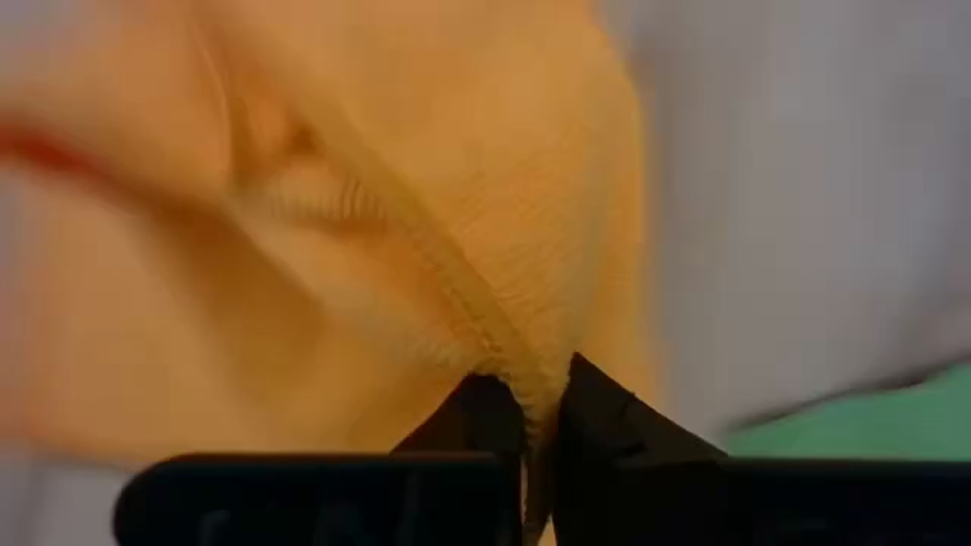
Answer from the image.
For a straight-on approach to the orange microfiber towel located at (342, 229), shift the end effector 5.0 cm left and 2.3 cm up.
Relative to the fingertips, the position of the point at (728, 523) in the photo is lower.
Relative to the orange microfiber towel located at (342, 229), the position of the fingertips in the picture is lower.
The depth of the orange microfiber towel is 13.1 cm.
